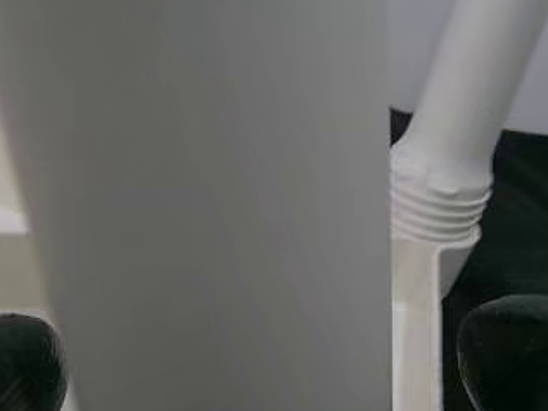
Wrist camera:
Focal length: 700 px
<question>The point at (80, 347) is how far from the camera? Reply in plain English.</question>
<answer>3.1 in.</answer>
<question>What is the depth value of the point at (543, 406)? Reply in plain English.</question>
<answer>Somewhere near 3.2 in.</answer>
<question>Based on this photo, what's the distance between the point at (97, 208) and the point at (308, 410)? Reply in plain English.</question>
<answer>1.3 in or so.</answer>
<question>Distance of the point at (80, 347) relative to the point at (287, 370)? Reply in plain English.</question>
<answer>Looks like 1.0 in.</answer>
